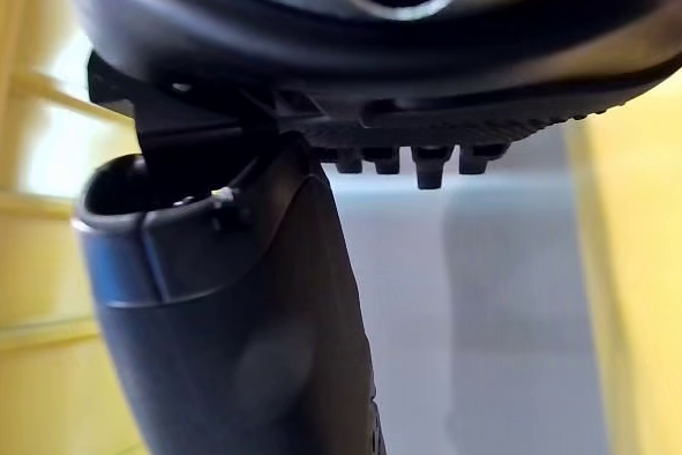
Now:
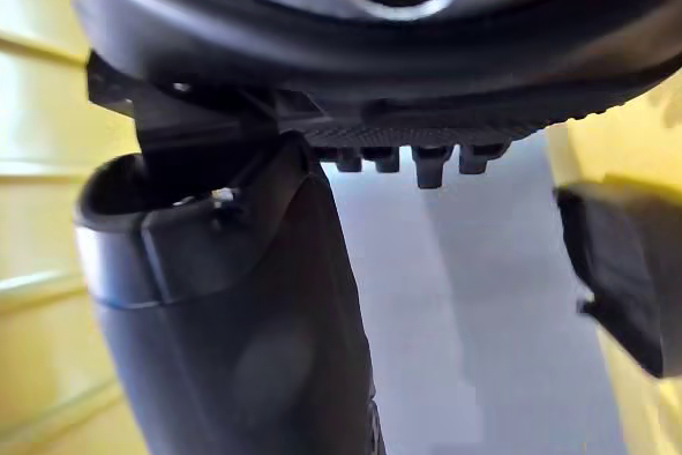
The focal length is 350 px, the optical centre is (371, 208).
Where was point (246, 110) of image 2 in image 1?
on the gripper
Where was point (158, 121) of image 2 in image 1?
on the gripper
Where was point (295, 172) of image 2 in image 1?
on the gripper
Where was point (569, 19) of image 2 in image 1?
on the gripper
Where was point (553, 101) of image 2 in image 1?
on the gripper
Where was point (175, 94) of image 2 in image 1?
on the gripper
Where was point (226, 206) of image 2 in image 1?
on the gripper
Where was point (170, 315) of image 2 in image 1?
on the gripper
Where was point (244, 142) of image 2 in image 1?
on the gripper
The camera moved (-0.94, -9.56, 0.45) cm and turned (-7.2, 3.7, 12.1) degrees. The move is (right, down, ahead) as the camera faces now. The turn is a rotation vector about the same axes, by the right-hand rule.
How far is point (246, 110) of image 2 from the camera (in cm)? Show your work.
In image 1: it moves with the camera, so can't triangulate
Depth by eye: about 6.5 cm
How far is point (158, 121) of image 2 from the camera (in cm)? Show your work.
In image 1: it moves with the camera, so can't triangulate
Depth by eye: about 6.4 cm
